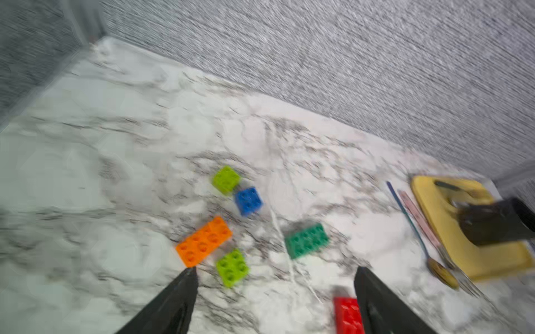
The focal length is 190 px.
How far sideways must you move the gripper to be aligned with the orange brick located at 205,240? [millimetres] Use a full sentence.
Measured sideways from the fingers, the position of the orange brick located at 205,240 is 87 mm left.

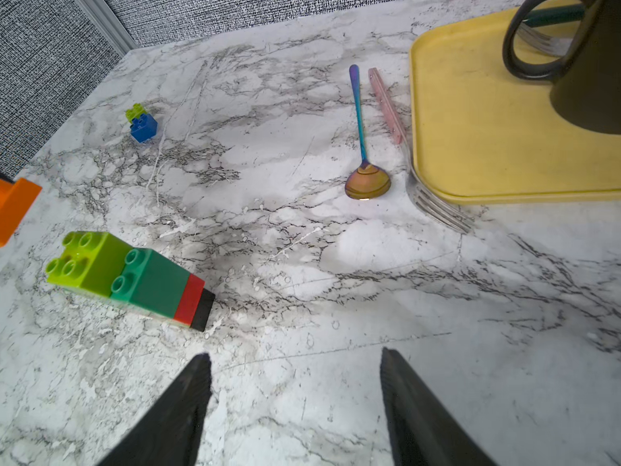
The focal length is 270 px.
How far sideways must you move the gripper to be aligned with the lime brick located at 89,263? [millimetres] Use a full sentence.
Measured sideways from the fingers, the position of the lime brick located at 89,263 is 116 mm left.

